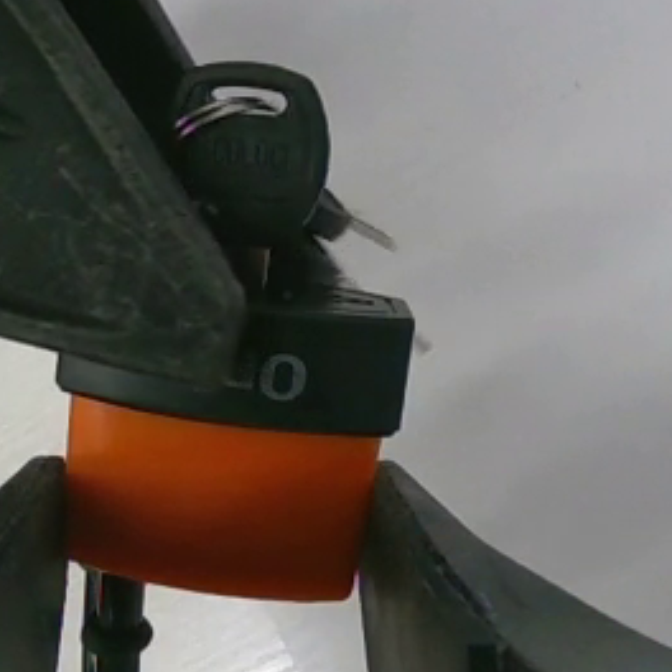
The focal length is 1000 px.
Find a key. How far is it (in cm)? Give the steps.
Location: (253, 128)
Opposite edges: (253, 64), (253, 245)
Size in pixels = 245 - 64 = 181 px
Real size ≈ 2.2 cm
Depth = focal length · real size / size in pixels = 1000 · 2.2 / 181 = 12.2 cm
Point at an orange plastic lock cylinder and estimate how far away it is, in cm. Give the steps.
Location: (197, 505)
Opposite edges: (68, 484), (363, 525)
Size in pixels = √((363 - 68)² + (525 - 484)²) = 298 px
Real size ≈ 4.0 cm
Depth = focal length · real size / size in pixels = 1000 · 4.0 / 298 = 13.4 cm
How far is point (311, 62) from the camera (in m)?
0.313
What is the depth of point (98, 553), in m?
0.136
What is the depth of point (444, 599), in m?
0.092
